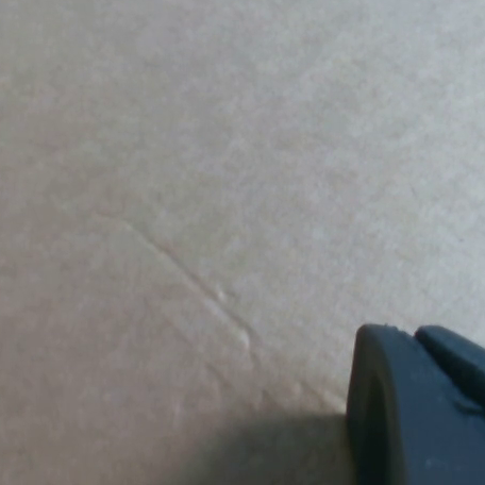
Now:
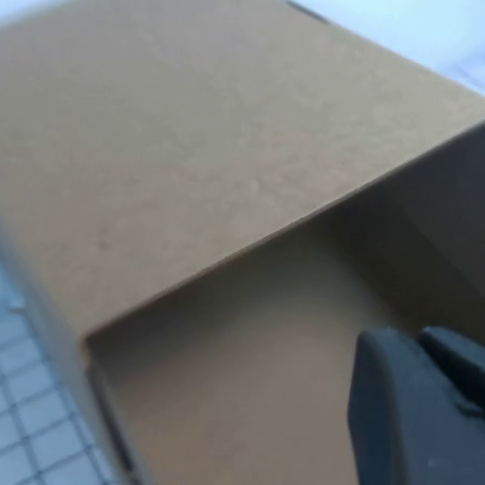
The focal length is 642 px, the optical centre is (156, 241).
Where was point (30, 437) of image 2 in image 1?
out of view
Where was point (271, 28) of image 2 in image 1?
out of view
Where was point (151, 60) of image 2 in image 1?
out of view
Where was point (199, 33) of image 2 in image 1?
out of view
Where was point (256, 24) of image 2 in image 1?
out of view
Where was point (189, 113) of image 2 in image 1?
[153, 120]
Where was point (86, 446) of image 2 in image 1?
out of view
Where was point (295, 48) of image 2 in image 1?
out of view
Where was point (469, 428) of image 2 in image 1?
on the gripper
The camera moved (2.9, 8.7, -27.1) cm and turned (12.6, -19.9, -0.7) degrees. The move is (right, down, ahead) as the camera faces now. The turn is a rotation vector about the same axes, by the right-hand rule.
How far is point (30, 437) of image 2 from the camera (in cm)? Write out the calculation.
Same point in image 1: out of view, so can't triangulate
Estimated depth ≈ 59.3 cm
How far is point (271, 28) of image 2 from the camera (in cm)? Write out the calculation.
Same point in image 1: out of view, so can't triangulate
Estimated depth ≈ 47.2 cm
